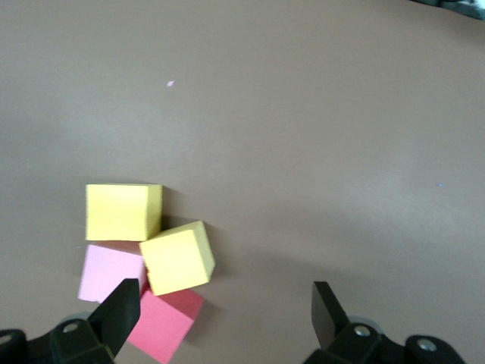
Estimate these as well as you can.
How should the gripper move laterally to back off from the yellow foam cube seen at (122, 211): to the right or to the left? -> right
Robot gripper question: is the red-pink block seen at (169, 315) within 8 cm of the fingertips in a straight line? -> no
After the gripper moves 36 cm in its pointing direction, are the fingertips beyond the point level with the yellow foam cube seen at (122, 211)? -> yes
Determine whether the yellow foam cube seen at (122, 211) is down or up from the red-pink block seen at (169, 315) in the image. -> up
